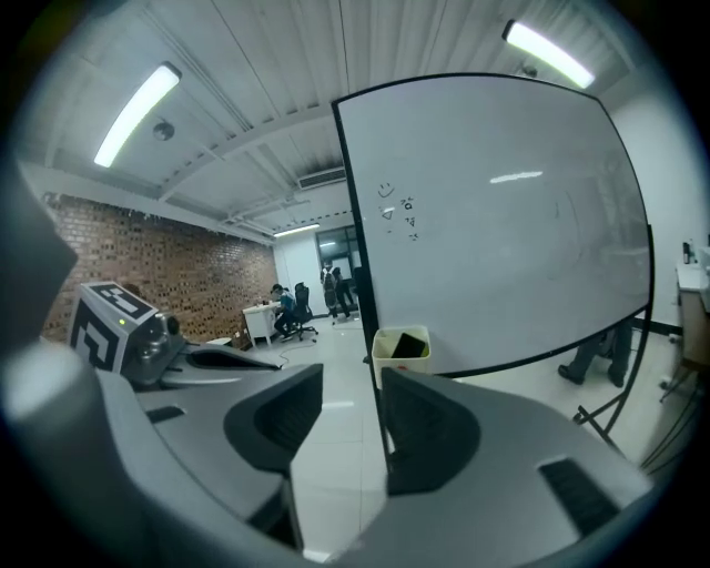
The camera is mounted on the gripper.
> how far away is the surface at <330, 381> from the camera in this shot
In centimetres, please. A rough figure will do. Digits only.
179
> how about the surface at <330, 264>, is it farther than 300 cm from the camera
Answer yes or no.
yes
> Which is nearer to us in this shot, the surface at <487, 172> or the surface at <266, 263>?
surface at <487, 172>
> Compute the depth of the surface at <273, 213> in camera coordinates. In centimetres, please. A rough figure will do. Digits only.
307
> Taking 20 cm as the threshold, is the surface at <485, 204> beyond it from the camera? Answer yes or no.
yes
> How far from the camera would you say the surface at <262, 215> is? In centimetres, please. A rough figure will do. Digits only.
296
